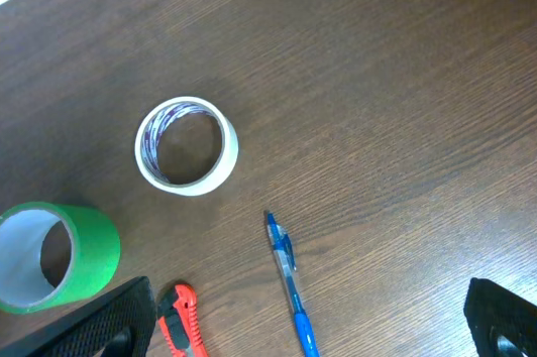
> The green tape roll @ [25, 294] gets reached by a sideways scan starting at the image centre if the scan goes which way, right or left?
Left.
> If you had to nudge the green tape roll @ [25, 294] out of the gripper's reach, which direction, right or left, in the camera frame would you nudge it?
Left.
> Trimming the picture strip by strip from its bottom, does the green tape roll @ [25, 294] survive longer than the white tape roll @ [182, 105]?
No.
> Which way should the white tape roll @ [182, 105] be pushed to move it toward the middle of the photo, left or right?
Right.
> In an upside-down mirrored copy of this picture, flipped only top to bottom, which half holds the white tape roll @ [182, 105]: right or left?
Left.
